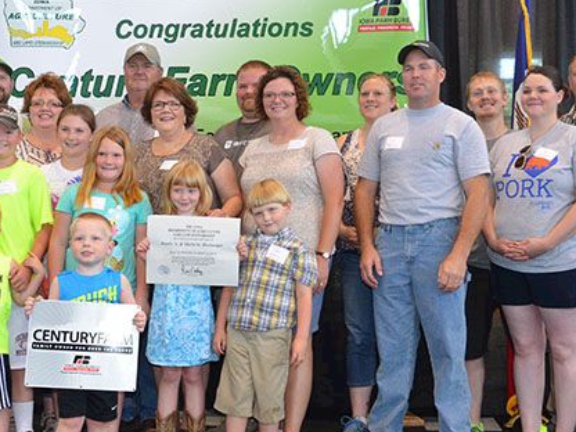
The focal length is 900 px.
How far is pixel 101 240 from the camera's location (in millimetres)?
3102

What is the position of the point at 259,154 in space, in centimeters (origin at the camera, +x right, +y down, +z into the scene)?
(-12, -25, 372)

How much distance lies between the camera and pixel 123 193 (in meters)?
3.51

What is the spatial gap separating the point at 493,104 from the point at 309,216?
3.58 feet

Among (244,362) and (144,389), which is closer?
(244,362)

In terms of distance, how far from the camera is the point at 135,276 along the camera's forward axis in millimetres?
3564

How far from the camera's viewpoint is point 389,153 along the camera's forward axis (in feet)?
11.7

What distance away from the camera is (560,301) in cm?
358

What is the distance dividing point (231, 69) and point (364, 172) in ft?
5.42

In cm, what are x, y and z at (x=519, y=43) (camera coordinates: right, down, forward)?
(123, -92, 491)

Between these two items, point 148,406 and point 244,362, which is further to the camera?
point 148,406

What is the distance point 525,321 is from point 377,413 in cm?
70

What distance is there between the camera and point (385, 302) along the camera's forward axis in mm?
3599

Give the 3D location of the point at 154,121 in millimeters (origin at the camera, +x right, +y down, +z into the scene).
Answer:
(-558, -397, 3739)

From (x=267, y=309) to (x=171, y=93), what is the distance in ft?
3.26

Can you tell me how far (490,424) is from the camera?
15.6ft

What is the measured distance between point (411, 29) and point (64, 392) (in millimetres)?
2907

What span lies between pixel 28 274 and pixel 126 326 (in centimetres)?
56

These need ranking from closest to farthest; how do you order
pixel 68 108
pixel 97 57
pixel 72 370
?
pixel 72 370 → pixel 68 108 → pixel 97 57

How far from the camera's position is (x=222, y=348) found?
344 cm

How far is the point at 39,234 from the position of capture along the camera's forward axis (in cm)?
354

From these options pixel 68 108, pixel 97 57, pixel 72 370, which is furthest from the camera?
pixel 97 57

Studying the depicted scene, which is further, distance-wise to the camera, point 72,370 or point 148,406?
point 148,406
